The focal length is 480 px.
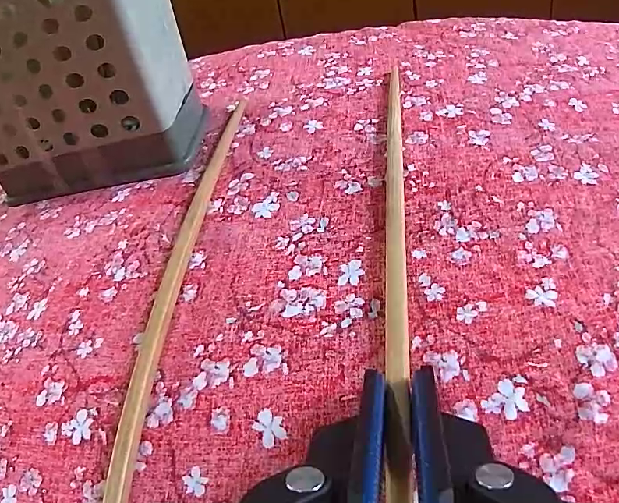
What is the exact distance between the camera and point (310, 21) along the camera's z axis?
128.0 centimetres

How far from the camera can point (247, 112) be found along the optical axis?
0.814 ft

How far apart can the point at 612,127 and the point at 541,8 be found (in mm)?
1313

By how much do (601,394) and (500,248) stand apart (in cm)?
6.2

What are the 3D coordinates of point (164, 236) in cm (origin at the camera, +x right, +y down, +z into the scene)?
(-6.0, -0.6, 19.3)

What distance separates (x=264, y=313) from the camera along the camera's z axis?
0.156 meters

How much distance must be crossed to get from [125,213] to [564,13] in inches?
57.76

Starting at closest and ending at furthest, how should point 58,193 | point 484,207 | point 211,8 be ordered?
point 484,207, point 58,193, point 211,8

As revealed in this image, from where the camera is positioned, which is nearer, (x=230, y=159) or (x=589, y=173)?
(x=589, y=173)

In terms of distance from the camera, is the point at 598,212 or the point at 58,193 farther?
the point at 58,193

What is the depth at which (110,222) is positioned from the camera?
20.9 centimetres

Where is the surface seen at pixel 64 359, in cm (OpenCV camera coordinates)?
(-9.3, 3.8, 16.0)

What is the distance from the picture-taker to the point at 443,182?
0.183 m

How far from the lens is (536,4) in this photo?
1179 millimetres

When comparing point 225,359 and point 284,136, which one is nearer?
point 225,359

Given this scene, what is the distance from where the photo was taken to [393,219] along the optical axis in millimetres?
171

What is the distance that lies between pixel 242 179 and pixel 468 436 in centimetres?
15.2

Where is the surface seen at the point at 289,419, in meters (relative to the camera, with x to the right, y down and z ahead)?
(-0.007, 0.047, 0.129)

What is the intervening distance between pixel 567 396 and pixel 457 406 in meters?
0.032

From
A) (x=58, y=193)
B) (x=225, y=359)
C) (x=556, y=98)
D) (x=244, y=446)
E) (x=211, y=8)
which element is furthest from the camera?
(x=211, y=8)

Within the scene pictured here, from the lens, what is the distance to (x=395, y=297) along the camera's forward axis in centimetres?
14.7

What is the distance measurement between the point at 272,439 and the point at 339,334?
0.038 m

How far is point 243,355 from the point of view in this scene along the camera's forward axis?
0.147 metres
